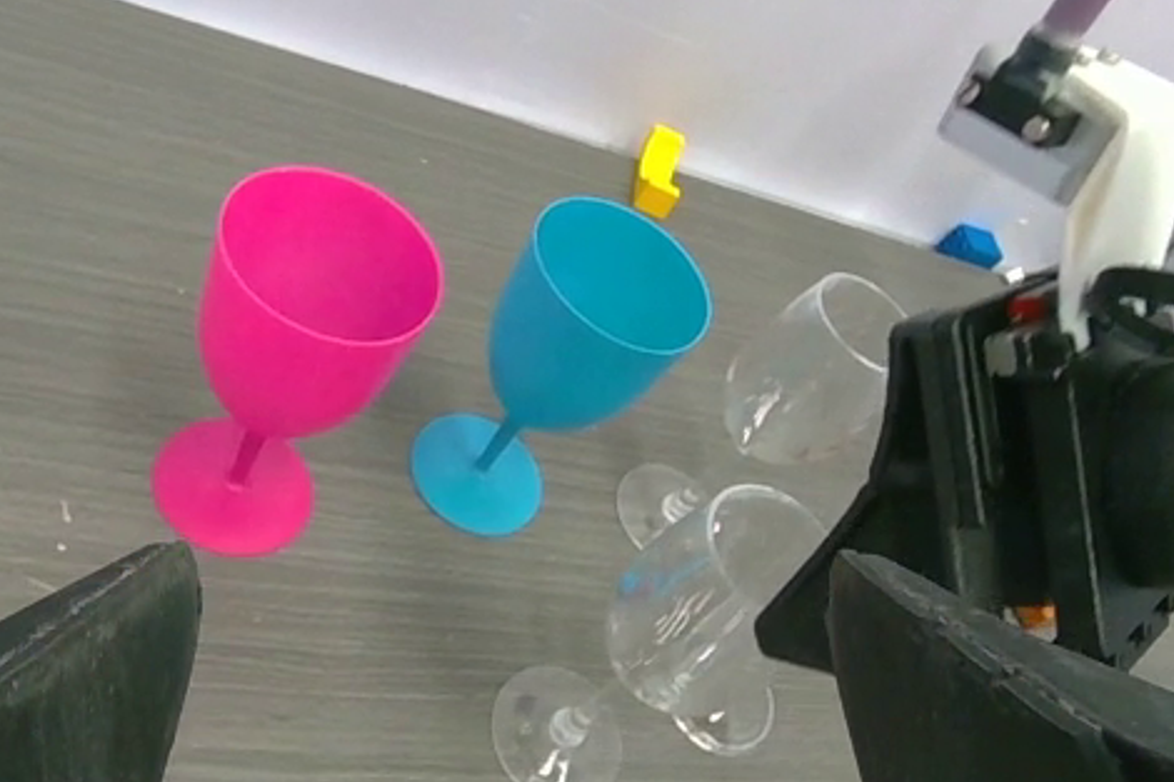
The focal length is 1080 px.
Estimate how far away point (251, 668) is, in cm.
46.2
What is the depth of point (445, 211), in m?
0.69
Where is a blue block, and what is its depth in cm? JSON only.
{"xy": [967, 243], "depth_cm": 94.9}
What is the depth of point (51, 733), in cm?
10.4
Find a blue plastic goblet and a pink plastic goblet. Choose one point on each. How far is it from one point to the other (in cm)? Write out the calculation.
Blue plastic goblet: at (605, 263), depth ~ 49.2 cm
Pink plastic goblet: at (320, 301), depth ~ 45.1 cm
Offset across the image ~ 12.4 cm
Depth offset = 49.2 - 45.1 = 4.1 cm
Straight-line distance = sqrt(offset across the image**2 + depth offset**2) = sqrt(12.4**2 + 4.1**2) = 13.1 cm
